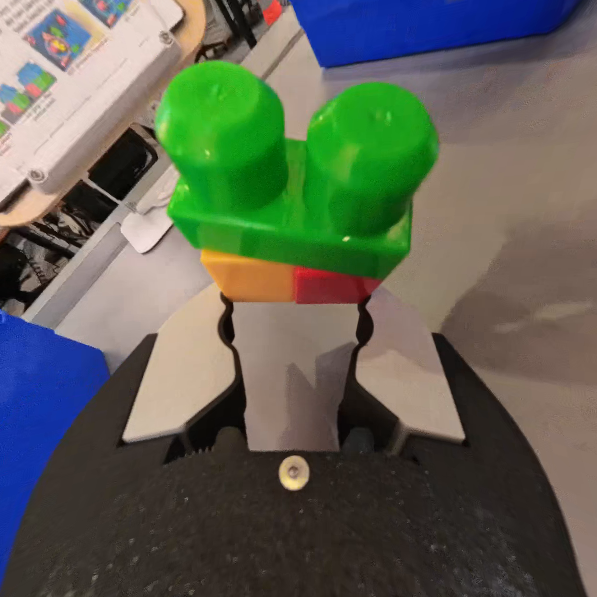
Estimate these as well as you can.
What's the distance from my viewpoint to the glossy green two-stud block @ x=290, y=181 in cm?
6.6

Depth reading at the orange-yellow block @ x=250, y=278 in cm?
9.0

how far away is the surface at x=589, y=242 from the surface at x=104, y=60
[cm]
42.8

